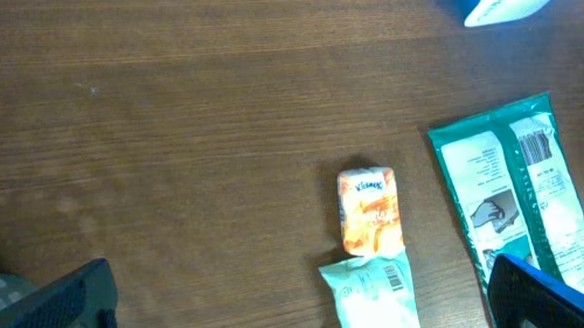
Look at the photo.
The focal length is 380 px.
To nest the small orange tissue pack at pixel (367, 186) onto the pale green packet at pixel (499, 153), which horizontal direction must the small orange tissue pack at pixel (367, 186) move as the camera sees it: right or left?
Answer:
right
From the camera's view, to catch the small orange tissue pack at pixel (367, 186) before it topples sideways into the pale green packet at pixel (499, 153), put the support on its left or right side?
Answer:
right
Would the barcode at pixel (533, 142) survive a crop that discards the right half of the image?
Answer:
no
